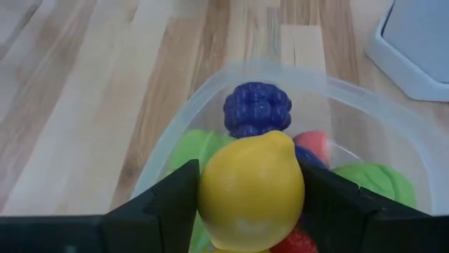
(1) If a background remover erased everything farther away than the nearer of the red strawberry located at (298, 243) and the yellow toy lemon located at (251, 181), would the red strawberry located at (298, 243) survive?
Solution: no
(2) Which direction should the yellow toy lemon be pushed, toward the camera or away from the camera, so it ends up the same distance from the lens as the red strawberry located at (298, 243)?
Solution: away from the camera
